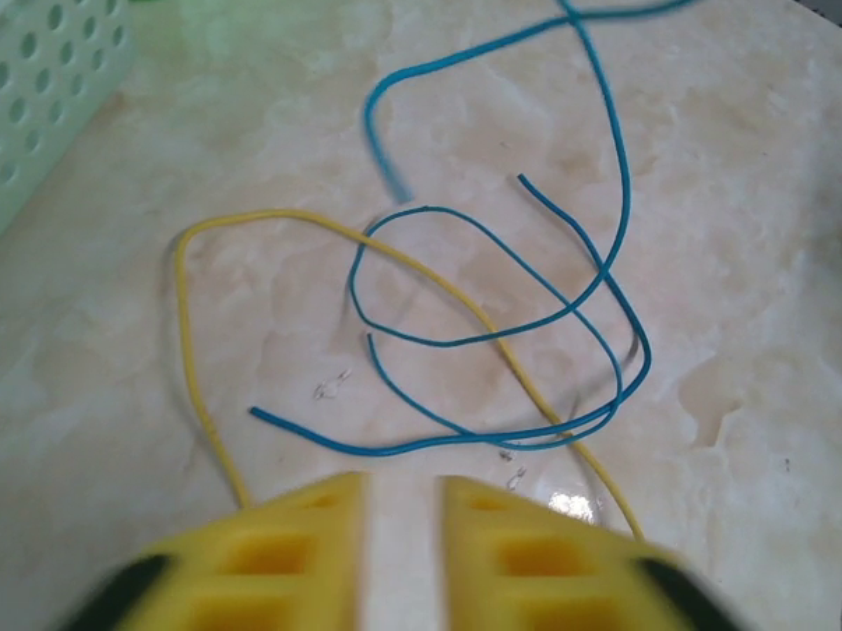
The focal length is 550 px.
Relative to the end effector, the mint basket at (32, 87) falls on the left.
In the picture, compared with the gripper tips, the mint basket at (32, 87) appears higher.
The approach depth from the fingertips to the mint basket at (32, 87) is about 12 centimetres.
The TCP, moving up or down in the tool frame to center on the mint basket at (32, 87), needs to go 6 centimetres up.
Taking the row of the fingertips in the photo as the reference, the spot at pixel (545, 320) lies above it.
